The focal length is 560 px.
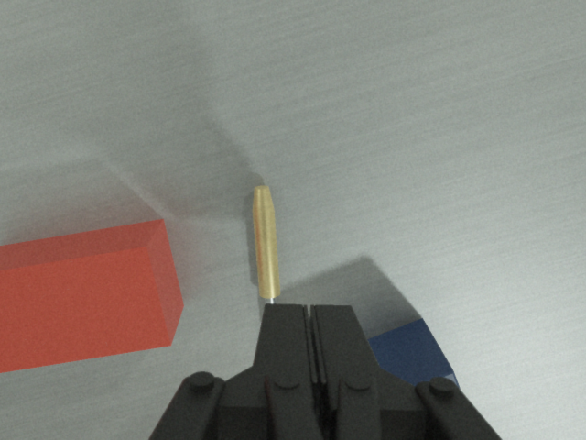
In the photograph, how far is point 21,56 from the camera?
0.154 m

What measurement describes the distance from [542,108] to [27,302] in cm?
15.4

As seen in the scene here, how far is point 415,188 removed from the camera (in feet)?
0.559

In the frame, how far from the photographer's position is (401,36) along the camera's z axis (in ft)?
0.517

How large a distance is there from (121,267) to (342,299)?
7.1 centimetres

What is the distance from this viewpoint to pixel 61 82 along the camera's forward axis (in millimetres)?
157

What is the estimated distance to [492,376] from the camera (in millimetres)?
190

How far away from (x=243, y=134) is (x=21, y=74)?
64 millimetres

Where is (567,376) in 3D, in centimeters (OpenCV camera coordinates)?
(9.3, 5.3, 19.2)

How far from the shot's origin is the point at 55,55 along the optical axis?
15.4 centimetres

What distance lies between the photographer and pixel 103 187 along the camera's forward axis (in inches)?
6.53

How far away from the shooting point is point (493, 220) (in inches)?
6.87

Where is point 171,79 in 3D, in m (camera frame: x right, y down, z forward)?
(-0.034, -0.040, 0.158)

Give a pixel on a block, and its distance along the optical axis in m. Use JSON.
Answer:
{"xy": [73, 297], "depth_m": 0.148}

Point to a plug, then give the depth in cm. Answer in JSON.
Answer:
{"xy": [265, 244], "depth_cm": 16.6}
